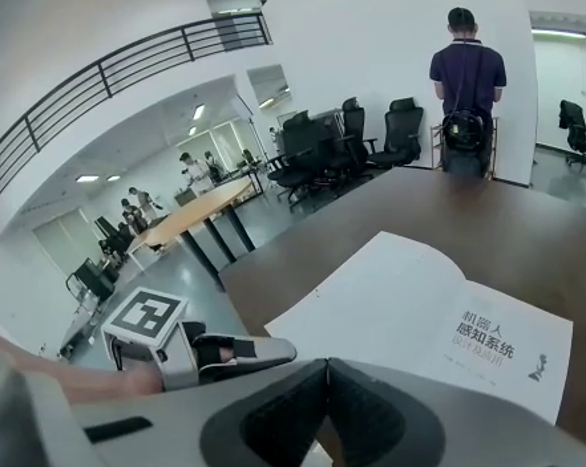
**For the surface at (440, 219) and the surface at (370, 304), whose distance to the camera is larger?**
The surface at (440, 219)

**In this picture, how far from the camera is the surface at (192, 137)? Give it in m. No need to be exact.**
Around 4.6 metres

**How do the surface at (293, 120) and the surface at (395, 102) compare, which is closer to the camera?**
The surface at (395, 102)

